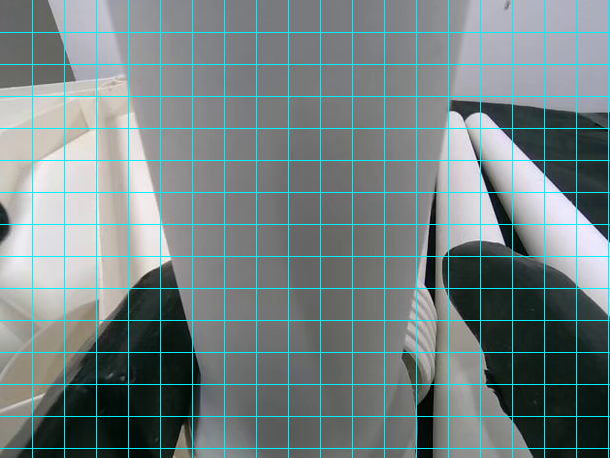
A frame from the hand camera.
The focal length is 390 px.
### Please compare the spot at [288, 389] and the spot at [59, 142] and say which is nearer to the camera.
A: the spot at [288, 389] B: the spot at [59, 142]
A

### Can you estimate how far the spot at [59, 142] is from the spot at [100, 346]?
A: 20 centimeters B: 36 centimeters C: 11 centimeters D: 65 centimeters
B

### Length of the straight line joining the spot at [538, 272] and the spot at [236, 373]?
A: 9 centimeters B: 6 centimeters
B

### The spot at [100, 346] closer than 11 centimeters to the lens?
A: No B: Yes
B

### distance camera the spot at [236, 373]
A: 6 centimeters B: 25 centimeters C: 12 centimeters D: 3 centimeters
A

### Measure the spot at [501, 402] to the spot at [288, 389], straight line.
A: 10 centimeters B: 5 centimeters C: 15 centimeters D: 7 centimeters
B

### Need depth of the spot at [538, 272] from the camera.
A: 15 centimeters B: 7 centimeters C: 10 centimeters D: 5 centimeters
B

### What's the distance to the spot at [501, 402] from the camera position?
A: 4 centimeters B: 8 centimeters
B

